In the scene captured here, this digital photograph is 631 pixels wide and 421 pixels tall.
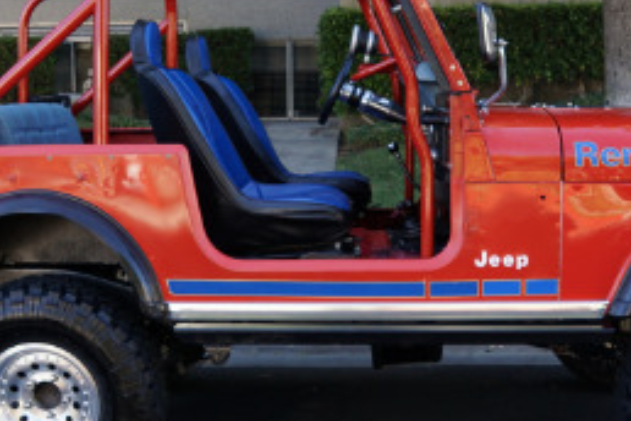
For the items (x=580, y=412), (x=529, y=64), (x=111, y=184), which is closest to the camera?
(x=111, y=184)

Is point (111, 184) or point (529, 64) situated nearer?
point (111, 184)

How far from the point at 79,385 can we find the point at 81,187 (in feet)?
2.44

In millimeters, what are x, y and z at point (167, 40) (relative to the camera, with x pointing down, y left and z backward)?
(-819, 712, -5782)

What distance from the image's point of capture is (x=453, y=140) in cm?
439

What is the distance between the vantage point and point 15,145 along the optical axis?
15.4ft

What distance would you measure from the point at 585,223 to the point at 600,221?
0.18 feet

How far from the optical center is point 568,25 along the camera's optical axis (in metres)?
16.1

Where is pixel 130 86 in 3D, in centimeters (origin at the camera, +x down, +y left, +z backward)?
(-180, 269, -1754)

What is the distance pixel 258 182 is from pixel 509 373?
1831 millimetres

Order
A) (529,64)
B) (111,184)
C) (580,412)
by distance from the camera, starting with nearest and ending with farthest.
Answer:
(111,184), (580,412), (529,64)

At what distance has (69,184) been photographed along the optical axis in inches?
175

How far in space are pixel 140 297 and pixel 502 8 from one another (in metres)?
12.5

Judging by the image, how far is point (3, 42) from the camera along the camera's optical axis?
730 inches

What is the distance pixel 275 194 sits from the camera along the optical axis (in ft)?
16.4

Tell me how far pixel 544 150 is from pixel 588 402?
6.14 ft

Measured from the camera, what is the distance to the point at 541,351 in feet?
21.9

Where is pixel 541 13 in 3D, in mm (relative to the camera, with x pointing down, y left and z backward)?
(-2656, -3052, -16075)

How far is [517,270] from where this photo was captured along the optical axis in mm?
4396

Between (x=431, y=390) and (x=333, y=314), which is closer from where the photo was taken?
(x=333, y=314)

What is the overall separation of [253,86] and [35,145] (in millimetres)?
15069

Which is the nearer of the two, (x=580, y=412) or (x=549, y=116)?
(x=549, y=116)

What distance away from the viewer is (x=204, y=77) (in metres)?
5.52
